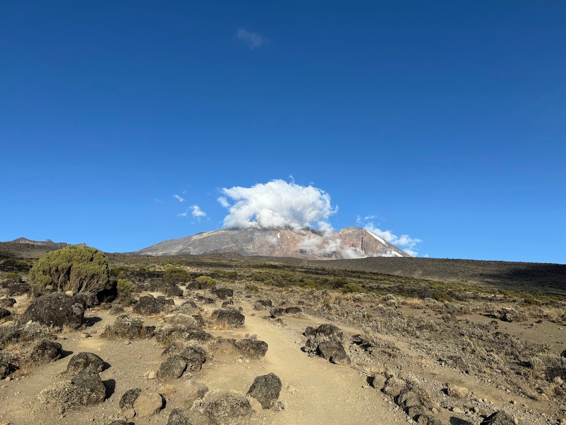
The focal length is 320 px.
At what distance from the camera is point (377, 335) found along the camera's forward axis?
15180mm

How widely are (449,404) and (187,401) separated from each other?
634 centimetres

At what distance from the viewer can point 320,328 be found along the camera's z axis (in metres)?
14.7

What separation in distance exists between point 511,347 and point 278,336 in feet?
32.6

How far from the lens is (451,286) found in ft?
184

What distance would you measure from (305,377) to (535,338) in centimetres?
1247

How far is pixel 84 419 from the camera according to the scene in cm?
633

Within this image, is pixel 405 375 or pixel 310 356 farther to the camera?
pixel 310 356

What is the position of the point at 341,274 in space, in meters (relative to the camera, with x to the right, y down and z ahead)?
(13.48, 14.24, 72.88)

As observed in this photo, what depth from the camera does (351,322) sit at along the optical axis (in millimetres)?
18828

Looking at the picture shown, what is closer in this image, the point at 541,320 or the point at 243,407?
the point at 243,407

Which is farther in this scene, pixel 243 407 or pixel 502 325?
pixel 502 325

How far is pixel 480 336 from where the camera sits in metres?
15.3

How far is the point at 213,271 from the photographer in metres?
56.0

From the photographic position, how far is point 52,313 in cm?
1217

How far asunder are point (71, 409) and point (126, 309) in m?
12.6

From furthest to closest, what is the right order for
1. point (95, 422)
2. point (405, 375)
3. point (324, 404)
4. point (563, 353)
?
point (563, 353) > point (405, 375) > point (324, 404) > point (95, 422)

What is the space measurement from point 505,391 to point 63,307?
15.3 metres

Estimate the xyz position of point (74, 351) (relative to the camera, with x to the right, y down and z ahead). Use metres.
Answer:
(-6.72, 4.47, 10.27)

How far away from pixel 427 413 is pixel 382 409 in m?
1.01

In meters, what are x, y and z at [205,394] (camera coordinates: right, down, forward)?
(-1.80, 4.24, 7.45)

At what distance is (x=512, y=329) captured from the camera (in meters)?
17.0

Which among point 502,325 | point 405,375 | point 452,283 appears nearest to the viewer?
point 405,375
